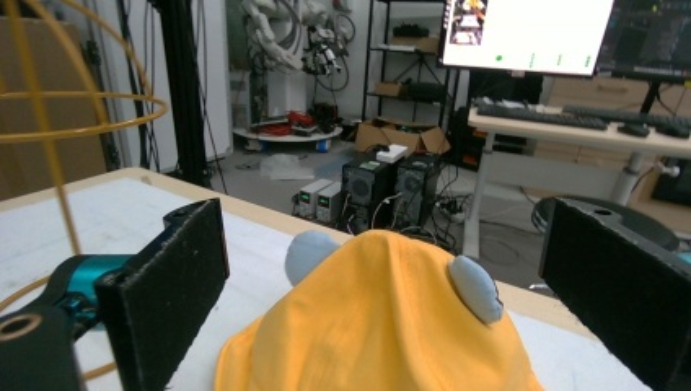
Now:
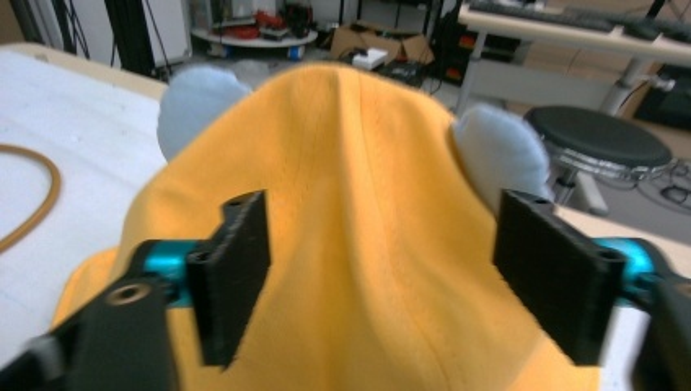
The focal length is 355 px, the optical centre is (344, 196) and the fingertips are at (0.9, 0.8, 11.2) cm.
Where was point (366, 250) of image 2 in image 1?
[405, 335]
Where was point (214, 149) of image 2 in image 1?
[321, 280]
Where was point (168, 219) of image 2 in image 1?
[297, 316]
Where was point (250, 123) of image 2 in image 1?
[339, 263]
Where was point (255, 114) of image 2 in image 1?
[342, 259]
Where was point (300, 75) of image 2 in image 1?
[366, 238]
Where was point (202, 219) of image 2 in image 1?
[313, 316]
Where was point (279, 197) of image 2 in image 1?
[355, 304]
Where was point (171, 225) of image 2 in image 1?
[298, 320]
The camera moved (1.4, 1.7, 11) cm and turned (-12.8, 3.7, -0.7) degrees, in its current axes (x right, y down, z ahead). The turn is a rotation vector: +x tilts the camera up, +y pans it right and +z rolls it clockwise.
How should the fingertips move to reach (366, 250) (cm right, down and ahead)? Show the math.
Same point in image 1: (405, 335)
Lens distortion: small
Without the rotation = (405, 335) rotated by (12.8, -3.7, 0.7) degrees = (378, 249)
Shift in x = 378 - 366 = 12 px
Pixels from centre = 378 - 344 = 34 px
Depth = (focal length × move right - pixels from centre × move ahead) / shift = (355 × 1.4 - 34 × 11) / 12 = (497 - 374) / 12 = 123 / 12 = 10.2 cm
Right of the camera = (x - centre x) × depth / focal length = (366 - 344) × 10.2 / 355 = 0.6 cm
Down from the camera = (y - centre y) × depth / focal length = (250 - 196) × 10.2 / 355 = 1.6 cm
Offset = (right, down, depth) - fingertips = (0.6, 1.6, 10.2) - (0.9, 0.8, 11.2) = (-0.3, 0.8, -1.0) cm
Is that point where the fingertips would close? yes
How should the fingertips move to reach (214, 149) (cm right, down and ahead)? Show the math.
Same point in image 1: (321, 280)
Lens distortion: small
Without the rotation = (321, 280) rotated by (12.8, -3.7, 0.7) degrees = (298, 199)
Shift in x = 298 - 214 = 84 px
Pixels from centre = 298 - 344 = -46 px
Depth = (focal length × move right - pixels from centre × move ahead) / shift = (355 × 1.4 - (-46) × 11) / 84 = (497 - (-506)) / 84 = 1003 / 84 = 11.9 cm
Right of the camera = (x - centre x) × depth / focal length = (214 - 344) × 11.9 / 355 = -4.4 cm
Down from the camera = (y - centre y) × depth / focal length = (149 - 196) × 11.9 / 355 = -1.6 cm
Offset = (right, down, depth) - fingertips = (-4.4, -1.6, 11.9) - (0.9, 0.8, 11.2) = (-5.3, -2.4, 0.7) cm
Is that point where the fingertips would close? no
